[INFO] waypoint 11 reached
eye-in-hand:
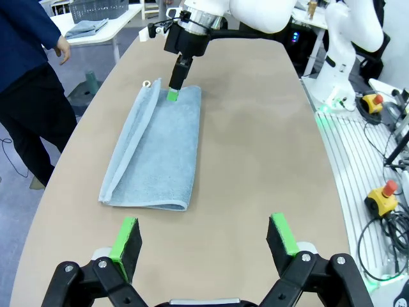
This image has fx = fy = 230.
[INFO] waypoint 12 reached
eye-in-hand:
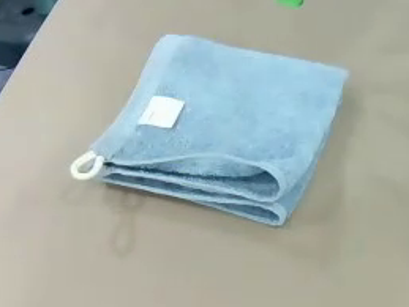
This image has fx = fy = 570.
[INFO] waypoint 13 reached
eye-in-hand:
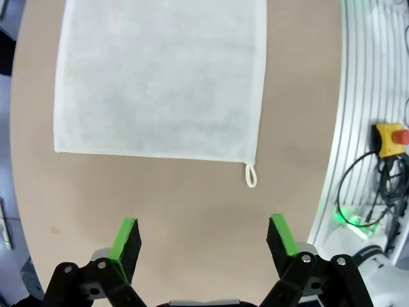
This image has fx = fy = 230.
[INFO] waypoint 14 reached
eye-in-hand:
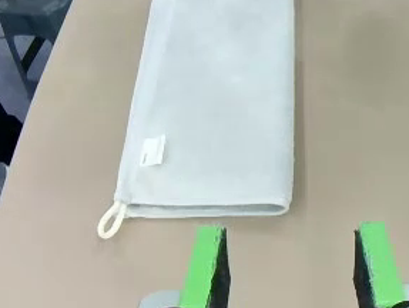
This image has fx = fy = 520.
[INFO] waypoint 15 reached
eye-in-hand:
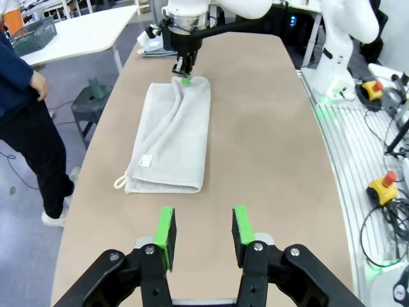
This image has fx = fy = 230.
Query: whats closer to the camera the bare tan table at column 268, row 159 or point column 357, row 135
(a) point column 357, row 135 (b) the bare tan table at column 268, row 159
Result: b
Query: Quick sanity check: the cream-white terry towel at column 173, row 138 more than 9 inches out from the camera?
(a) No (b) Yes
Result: b
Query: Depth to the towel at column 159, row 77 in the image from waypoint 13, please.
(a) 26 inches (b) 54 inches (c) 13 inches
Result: c
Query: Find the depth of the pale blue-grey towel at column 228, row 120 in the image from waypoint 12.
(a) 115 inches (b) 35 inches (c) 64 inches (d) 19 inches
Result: d
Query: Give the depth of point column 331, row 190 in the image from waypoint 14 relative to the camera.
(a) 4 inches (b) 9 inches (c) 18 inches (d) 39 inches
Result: c
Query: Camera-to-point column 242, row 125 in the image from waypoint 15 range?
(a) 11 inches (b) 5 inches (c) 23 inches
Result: c
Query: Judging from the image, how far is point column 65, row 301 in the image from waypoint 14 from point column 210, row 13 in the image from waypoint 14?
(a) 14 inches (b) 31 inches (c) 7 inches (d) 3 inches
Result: a
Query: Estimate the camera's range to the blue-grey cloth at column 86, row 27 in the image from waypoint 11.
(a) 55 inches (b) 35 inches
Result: b
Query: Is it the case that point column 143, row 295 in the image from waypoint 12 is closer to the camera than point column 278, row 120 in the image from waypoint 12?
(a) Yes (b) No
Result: a
